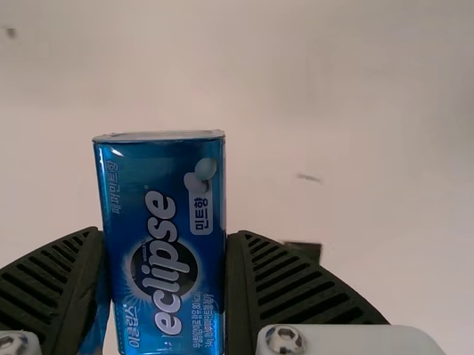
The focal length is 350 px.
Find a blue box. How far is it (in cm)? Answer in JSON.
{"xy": [160, 178], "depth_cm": 10.2}
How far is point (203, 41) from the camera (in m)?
0.266
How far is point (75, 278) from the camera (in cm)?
9.5
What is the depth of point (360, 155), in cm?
29.7
